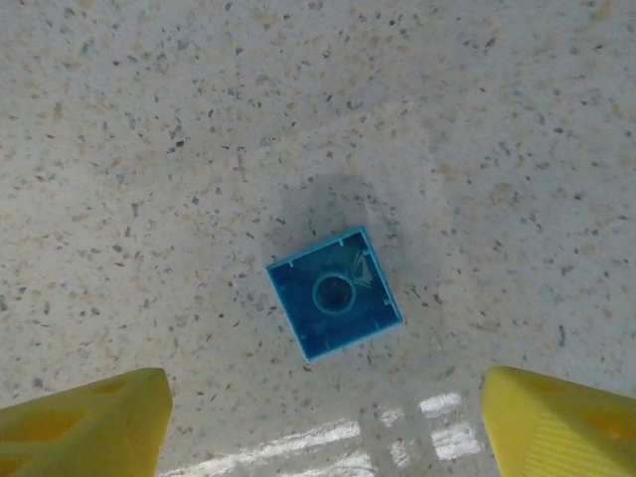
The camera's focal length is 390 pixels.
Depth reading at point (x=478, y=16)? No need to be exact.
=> 13 centimetres
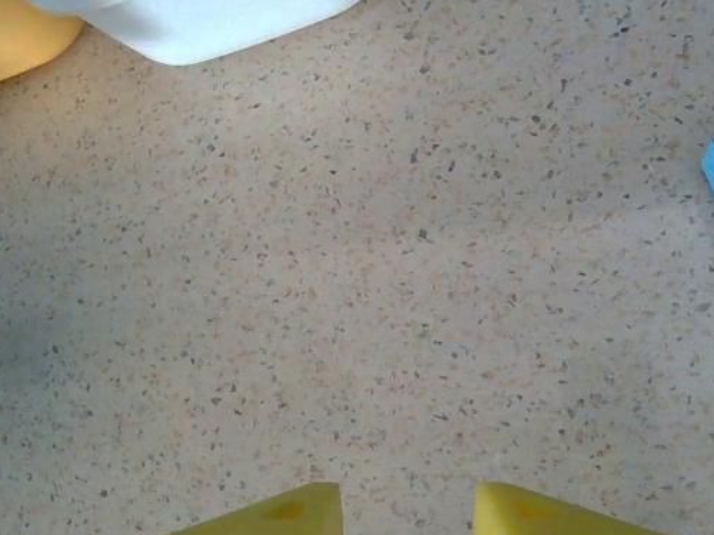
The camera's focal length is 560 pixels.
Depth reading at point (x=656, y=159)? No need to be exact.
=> 18 centimetres
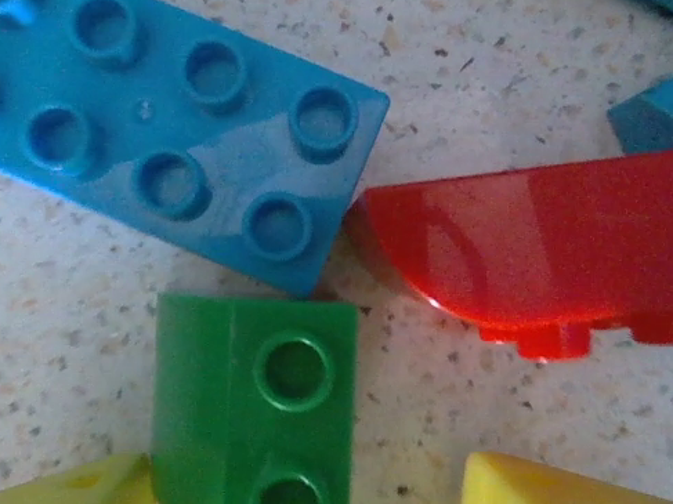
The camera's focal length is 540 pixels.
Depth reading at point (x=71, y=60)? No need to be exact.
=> 7 centimetres
